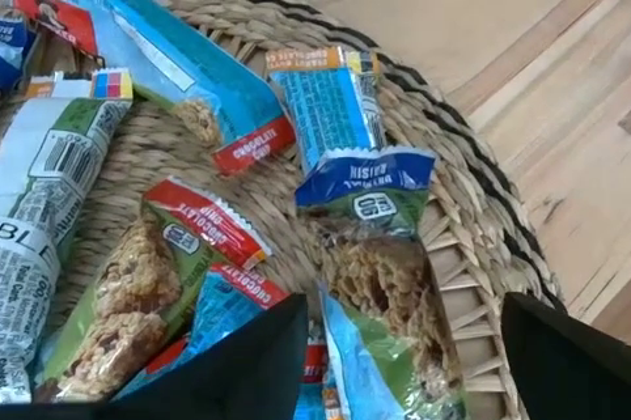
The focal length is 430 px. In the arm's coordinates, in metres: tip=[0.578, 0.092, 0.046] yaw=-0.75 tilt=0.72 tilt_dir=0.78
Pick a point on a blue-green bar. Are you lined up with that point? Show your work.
Blue-green bar: at (377, 283)
Going straight down, the gripper lands at: (405, 308)
Offset right in the picture ≈ -0.006 m
Offset up in the picture ≈ 0.007 m
Picture right, in the arm's axes = (cos(yaw), sin(yaw)) = (cos(-0.75), sin(-0.75)) = (0.732, -0.682)
Picture up, in the arm's axes = (-sin(yaw), cos(yaw)) = (0.682, 0.732)
Move = offset right · picture right + offset up · picture up = -0.006 · (0.732, -0.682) + 0.007 · (0.682, 0.732) = (0.000, 0.009) m
New position = tip + move = (0.578, 0.092) + (0.000, 0.009) = (0.578, 0.101) m
Distance to move = √(0.000² + 0.009²) = 0.009 m
Lined up (within 0.02 m)? 0.009 < 0.02, so yes
